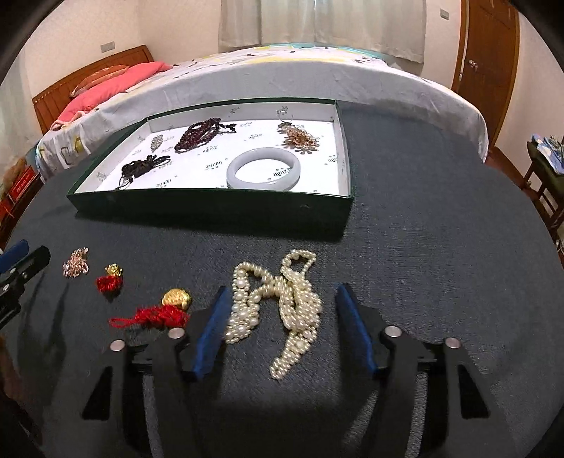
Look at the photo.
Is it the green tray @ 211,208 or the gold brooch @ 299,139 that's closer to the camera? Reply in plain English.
Pretty sure it's the green tray.
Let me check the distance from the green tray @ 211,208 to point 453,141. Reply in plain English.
~43 cm
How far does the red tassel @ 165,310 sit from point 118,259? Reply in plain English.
8 cm or so.
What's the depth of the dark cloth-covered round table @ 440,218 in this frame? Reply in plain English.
The camera is 16 cm from the dark cloth-covered round table @ 440,218.
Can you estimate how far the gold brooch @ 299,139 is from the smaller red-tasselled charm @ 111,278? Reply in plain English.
It's about 23 cm.
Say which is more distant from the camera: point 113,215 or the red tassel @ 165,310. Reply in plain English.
I'd go with point 113,215.
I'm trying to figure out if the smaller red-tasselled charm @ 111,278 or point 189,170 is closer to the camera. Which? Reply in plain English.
the smaller red-tasselled charm @ 111,278
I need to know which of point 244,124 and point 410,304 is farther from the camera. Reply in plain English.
The farther one is point 244,124.
